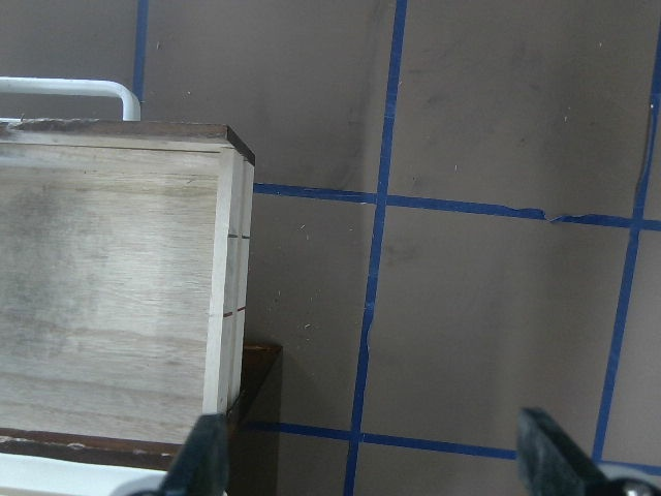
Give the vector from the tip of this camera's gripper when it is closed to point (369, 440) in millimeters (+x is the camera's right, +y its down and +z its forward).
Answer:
(26, 135, 324)

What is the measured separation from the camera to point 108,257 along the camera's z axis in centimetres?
35.7

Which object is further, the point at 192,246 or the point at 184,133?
the point at 192,246

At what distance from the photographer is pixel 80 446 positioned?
27.3 cm

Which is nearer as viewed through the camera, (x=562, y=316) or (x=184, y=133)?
(x=184, y=133)

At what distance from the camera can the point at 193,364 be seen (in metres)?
0.354

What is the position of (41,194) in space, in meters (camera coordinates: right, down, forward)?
(-0.219, -0.042, 0.361)

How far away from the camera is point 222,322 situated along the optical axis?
0.306 meters

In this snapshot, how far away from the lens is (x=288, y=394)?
48.5 cm

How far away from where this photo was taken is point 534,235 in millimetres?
453

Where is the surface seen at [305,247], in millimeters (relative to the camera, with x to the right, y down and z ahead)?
(-26, -2, 468)

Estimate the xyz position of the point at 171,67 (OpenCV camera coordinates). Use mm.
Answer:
(-153, -174, 458)

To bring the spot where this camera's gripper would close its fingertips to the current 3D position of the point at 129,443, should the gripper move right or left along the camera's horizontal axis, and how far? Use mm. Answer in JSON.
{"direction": "left", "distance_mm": 131}

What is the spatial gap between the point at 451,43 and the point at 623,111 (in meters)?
0.168

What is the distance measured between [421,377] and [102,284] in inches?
11.90

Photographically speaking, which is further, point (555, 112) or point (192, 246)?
point (555, 112)

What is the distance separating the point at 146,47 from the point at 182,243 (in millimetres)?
225

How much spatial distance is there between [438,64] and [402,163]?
0.095 m

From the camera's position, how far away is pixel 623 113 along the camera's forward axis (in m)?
0.437

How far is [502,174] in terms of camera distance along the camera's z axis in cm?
44.9

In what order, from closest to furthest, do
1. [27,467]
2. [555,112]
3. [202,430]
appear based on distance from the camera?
1. [202,430]
2. [27,467]
3. [555,112]

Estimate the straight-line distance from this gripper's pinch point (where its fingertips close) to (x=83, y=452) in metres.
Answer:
0.199

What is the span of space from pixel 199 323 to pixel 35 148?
0.538ft

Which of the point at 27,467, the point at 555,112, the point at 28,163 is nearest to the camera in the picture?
the point at 27,467

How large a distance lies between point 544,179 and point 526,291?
0.108m

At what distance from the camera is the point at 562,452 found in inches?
4.63

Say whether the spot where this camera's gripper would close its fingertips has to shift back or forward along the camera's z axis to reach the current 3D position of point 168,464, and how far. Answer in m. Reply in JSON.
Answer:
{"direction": "forward", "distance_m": 0.107}
